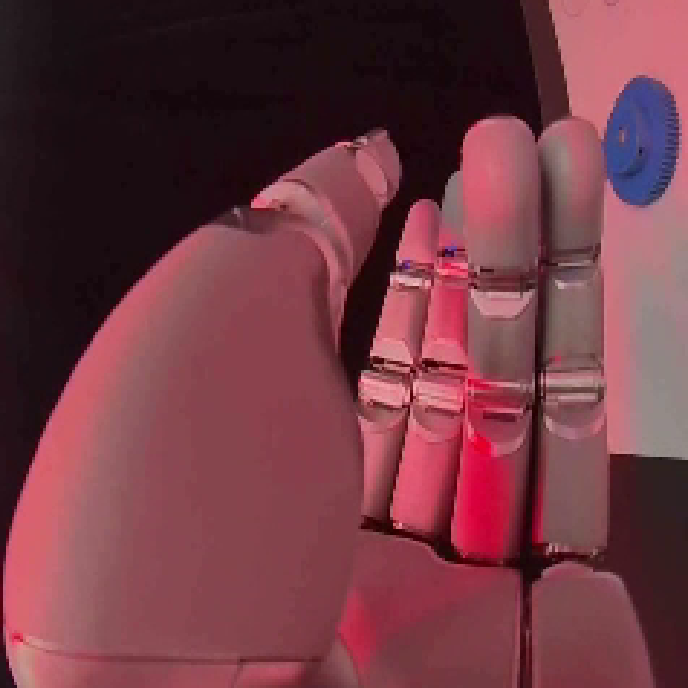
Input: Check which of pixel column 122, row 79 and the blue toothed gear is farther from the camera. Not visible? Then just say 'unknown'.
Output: The farther one is pixel column 122, row 79.
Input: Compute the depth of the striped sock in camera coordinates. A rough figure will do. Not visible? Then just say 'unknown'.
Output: unknown
